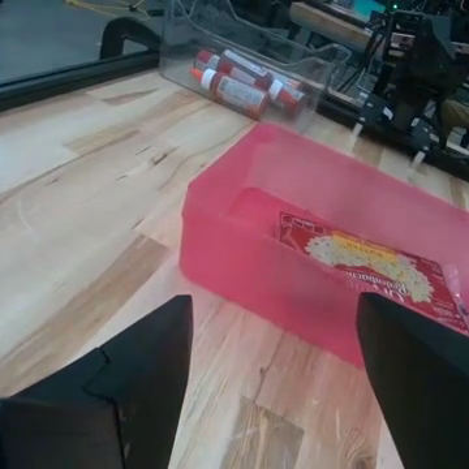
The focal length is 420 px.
1. State the distance between the gripper fingertips and the red popcorn packet located at (391, 272).
[a] 482 millimetres
[b] 279 millimetres
b
2. Does the pink tray located at (279, 173) lie closer than 800 millimetres to the tips of the claw?
[a] No
[b] Yes
b
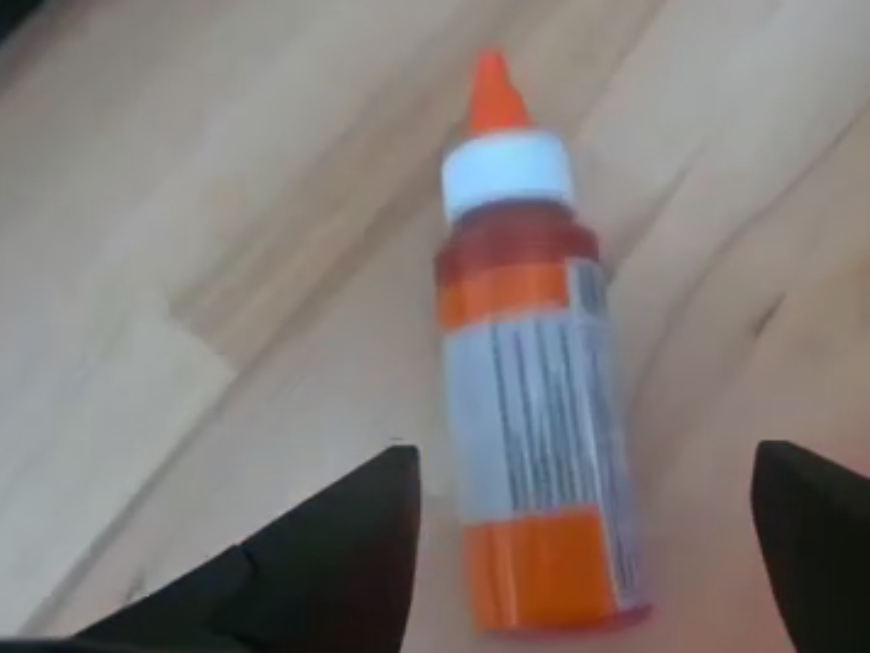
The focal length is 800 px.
3. State the distance between the gripper fingertips and the small bottle located at (516, 267).
[a] 87 millimetres
[b] 51 millimetres
b
